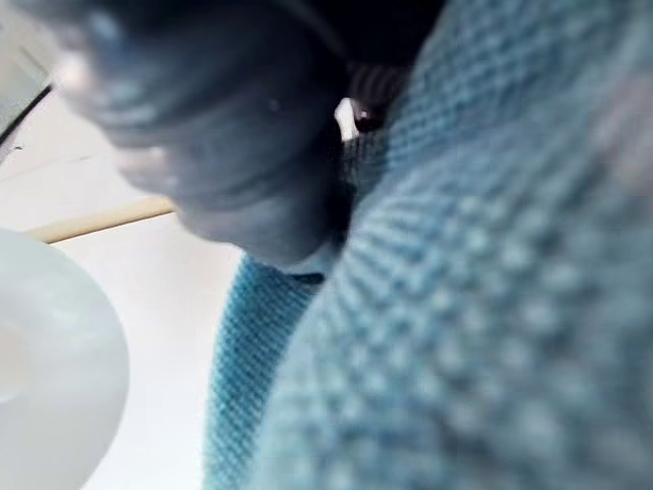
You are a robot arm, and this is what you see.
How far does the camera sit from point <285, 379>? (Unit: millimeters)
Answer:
I'd say 66 millimeters.
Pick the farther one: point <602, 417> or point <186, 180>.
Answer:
It would be point <186, 180>.
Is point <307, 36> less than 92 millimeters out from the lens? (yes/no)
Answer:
Yes
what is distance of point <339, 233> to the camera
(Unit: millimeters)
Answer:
Maybe 83 millimeters.
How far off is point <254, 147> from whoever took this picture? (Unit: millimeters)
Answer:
Estimated at 76 millimeters.
